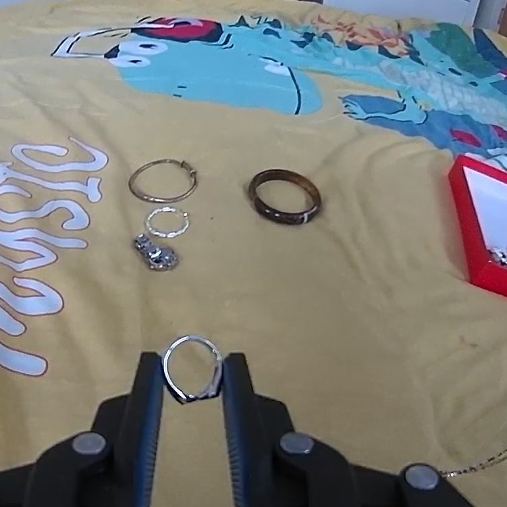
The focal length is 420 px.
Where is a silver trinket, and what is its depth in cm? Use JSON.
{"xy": [156, 254], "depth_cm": 34.5}
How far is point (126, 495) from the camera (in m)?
0.065
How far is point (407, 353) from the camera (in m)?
0.291
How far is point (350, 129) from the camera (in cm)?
52.8
